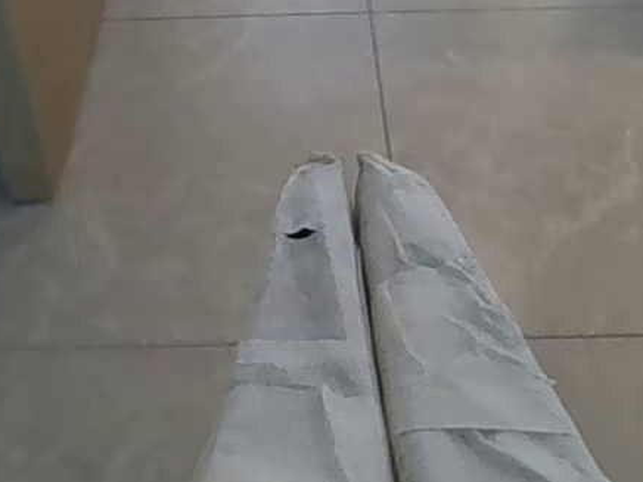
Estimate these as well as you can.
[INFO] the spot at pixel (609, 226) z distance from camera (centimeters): 109.3
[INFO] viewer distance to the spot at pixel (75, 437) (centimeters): 88.4
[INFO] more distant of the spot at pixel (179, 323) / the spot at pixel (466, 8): spot at pixel (466, 8)
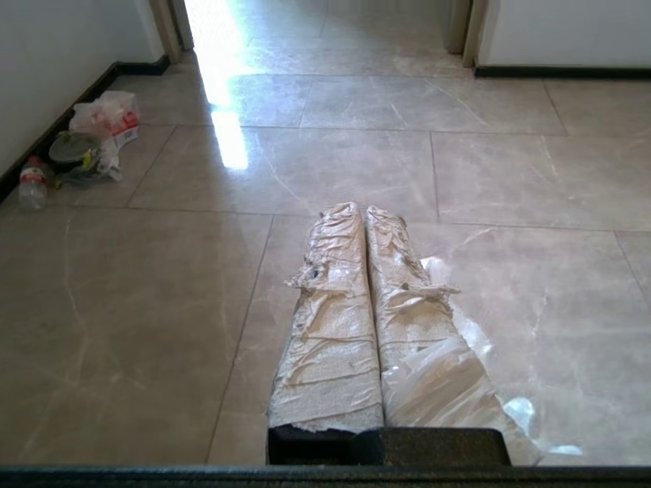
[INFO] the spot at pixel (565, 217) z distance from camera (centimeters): 106.6
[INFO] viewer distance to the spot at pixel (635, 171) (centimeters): 118.0
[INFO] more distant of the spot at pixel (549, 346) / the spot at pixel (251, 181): spot at pixel (251, 181)
